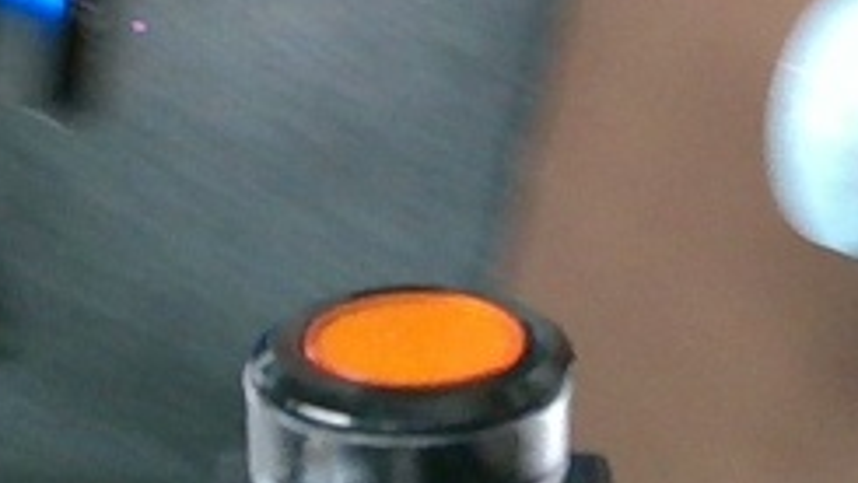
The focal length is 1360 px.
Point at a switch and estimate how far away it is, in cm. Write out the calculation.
Pixel: (393, 435)
Edges: (246, 418), (569, 418)
Size in pixels = 569 - 246 = 323 px
Actual size ~ 3.2 cm
Depth = focal length * actual size / size in pixels = 1360 * 3.2 / 323 = 13.5 cm
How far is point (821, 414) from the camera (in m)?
0.901
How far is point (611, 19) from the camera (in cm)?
135.4
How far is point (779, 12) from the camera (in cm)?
105.1
